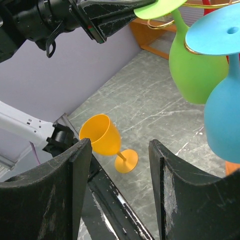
Could you work out the distance between pixel 13,26 and pixel 168,51? Give it in centimeters. No need to be exact. Say it as you would aloud. -> Sixty-three centimetres.
what depth is pixel 49,176 at
Give it in centimeters. No need to be exact. Say it as you would aloud. -> Eight centimetres.
Quick one: pixel 165,217 or pixel 230,50, which is farther out from the camera? -> Pixel 230,50.
Which is closer to where the photo was taken from, pixel 13,26 or pixel 168,51? -> Pixel 13,26.
Depth estimate for pixel 7,44, please. Give it in centimeters. No need to be exact. Say it as you would aloud. -> Thirty centimetres.
